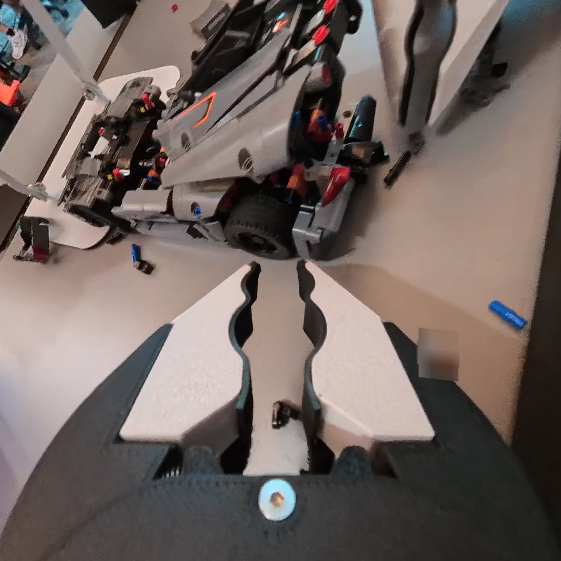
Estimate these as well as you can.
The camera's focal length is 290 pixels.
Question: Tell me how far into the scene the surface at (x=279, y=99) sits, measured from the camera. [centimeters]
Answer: 11

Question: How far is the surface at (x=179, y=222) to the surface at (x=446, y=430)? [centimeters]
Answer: 20

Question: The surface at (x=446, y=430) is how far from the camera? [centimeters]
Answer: 6

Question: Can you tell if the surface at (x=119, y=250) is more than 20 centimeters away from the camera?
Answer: yes

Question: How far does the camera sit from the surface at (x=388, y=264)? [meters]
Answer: 0.17

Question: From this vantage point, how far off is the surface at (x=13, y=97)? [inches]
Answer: 100

